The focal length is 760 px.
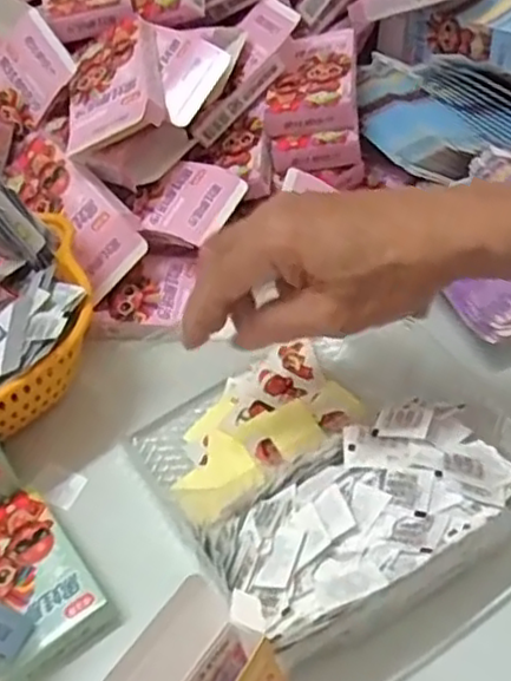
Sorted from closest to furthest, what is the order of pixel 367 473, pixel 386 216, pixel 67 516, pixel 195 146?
pixel 386 216
pixel 367 473
pixel 67 516
pixel 195 146

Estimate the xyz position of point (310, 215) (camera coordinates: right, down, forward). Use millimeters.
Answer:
(26, -58, 347)

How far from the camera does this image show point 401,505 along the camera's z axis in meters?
0.392

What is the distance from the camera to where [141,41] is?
0.543 m

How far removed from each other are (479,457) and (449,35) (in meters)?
0.425

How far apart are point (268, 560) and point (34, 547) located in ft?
0.442

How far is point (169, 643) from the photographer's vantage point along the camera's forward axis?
0.299 meters

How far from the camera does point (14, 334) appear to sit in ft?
1.448

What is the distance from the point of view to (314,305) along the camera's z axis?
35.8cm

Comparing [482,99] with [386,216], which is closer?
[386,216]

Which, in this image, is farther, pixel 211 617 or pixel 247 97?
pixel 247 97

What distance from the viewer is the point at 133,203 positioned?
554 mm

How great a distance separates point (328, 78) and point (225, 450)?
293 mm

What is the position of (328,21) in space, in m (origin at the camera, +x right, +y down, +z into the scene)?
(0.067, -0.293, 0.683)

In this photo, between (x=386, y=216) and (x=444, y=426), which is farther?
(x=444, y=426)

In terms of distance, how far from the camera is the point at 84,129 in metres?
0.537

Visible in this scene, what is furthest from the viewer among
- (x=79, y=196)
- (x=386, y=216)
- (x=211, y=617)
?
(x=79, y=196)

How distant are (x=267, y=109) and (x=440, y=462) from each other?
0.994 feet

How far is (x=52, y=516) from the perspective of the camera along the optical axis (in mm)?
444

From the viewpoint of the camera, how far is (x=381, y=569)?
362 millimetres

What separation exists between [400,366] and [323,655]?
7.75 inches

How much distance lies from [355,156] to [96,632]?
1.226 feet

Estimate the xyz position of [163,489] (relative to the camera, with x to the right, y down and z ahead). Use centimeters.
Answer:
(-5.5, 8.9, 46.2)
